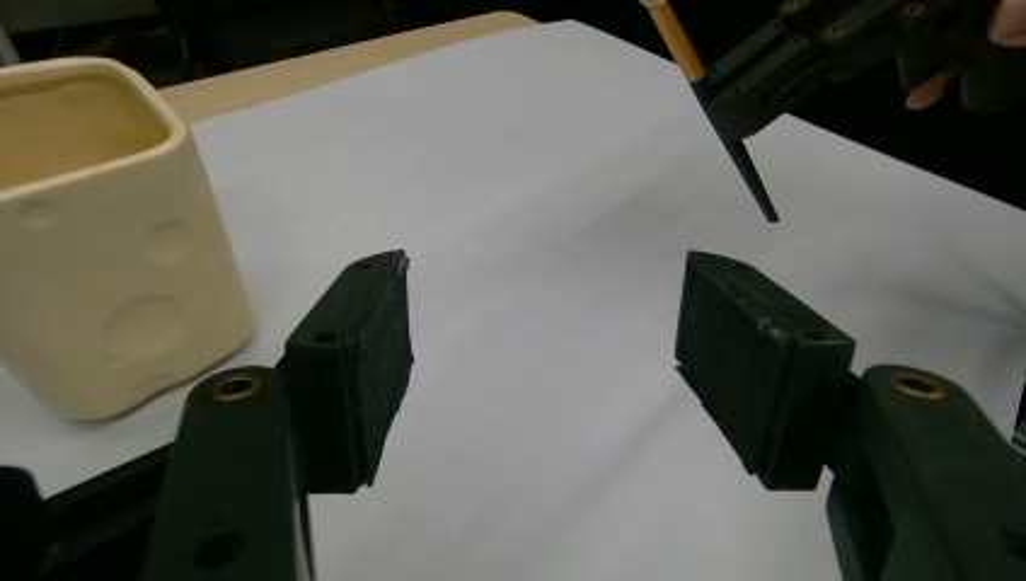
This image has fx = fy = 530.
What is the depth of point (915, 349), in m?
0.302
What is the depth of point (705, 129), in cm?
45.7
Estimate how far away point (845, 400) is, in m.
0.076
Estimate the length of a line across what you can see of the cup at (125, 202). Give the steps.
Physical size: about 13.2 cm
Endpoints: (125, 68), (125, 410)
Apparent size = 410 - 68 = 342 px
